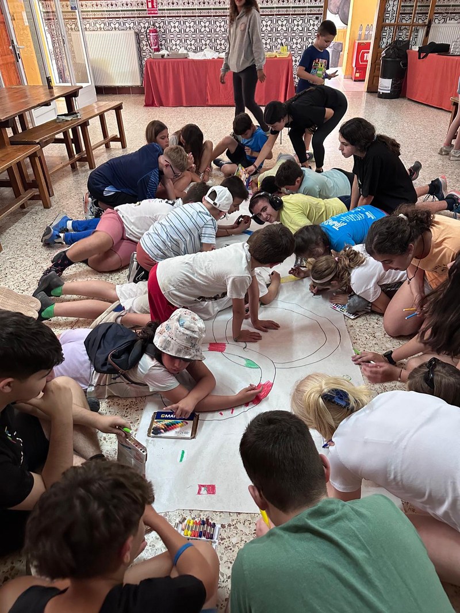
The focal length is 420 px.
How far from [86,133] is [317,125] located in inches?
91.2

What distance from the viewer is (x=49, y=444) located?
4.31 ft

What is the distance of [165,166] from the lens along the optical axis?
3.12 metres

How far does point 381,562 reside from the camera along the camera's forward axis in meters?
0.70

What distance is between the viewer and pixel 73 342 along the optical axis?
1.82m

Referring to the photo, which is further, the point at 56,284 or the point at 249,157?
the point at 249,157

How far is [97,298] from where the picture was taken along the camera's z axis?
7.91 ft

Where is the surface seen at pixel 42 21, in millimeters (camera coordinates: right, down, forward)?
(-2600, -3946, 5801)

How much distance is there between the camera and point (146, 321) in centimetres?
208

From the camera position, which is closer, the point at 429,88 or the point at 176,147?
the point at 176,147

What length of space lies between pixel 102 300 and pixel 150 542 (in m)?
1.41

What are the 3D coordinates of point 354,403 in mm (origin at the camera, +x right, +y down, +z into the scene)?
(356, 277, 1199)

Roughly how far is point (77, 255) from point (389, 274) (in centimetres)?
181

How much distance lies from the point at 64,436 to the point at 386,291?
1.79 metres

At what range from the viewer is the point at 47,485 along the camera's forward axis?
4.01 feet

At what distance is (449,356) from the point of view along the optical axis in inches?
66.8

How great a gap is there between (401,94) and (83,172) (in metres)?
5.69

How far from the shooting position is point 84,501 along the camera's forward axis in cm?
76

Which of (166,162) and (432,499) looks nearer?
(432,499)

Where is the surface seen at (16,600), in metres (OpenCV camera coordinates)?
(-0.48, 0.65, 0.93)

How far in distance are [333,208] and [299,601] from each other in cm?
261

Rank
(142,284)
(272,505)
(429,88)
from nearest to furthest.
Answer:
(272,505), (142,284), (429,88)

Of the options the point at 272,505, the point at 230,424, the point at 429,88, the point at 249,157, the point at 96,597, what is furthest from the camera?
the point at 429,88
